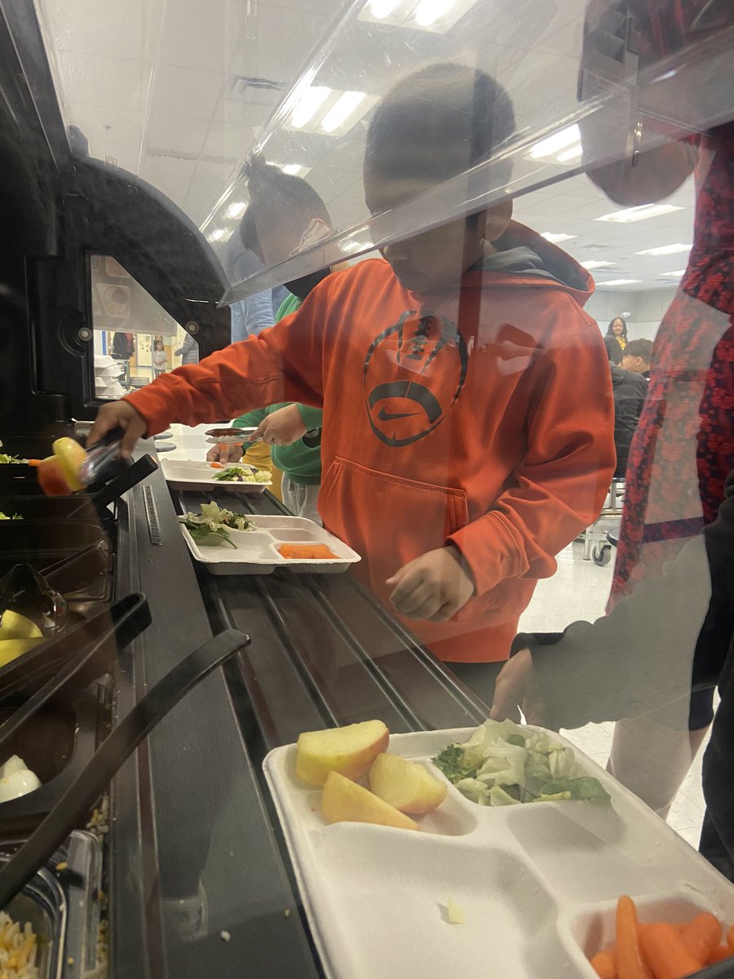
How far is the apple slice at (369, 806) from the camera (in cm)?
43.2
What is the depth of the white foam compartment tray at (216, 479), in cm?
135.6
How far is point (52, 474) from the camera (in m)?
0.712
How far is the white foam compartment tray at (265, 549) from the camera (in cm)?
88.6
